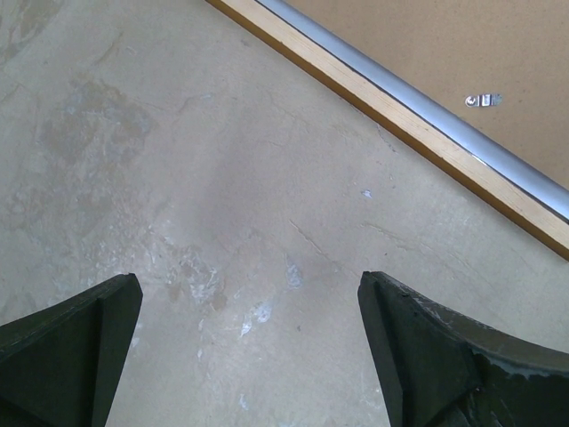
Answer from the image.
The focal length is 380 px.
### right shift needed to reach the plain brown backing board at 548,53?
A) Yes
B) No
A

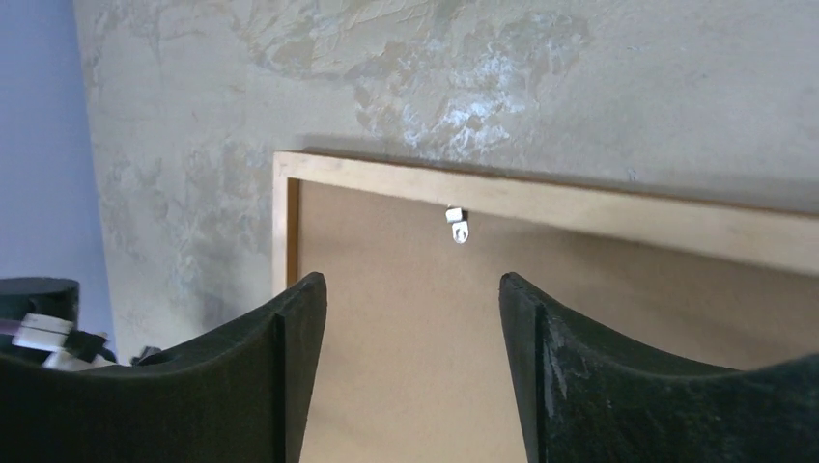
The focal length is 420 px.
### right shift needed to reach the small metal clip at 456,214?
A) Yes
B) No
A

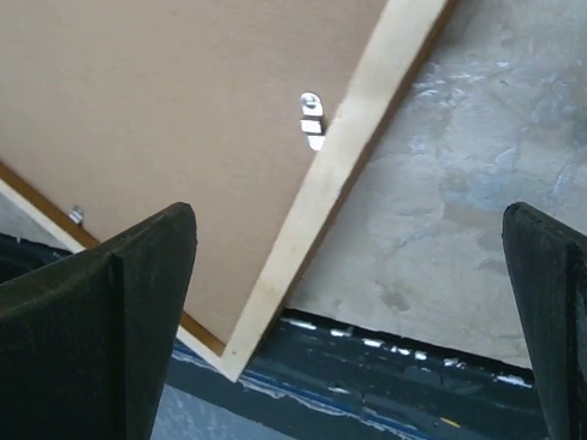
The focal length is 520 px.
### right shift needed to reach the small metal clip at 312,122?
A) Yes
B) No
B

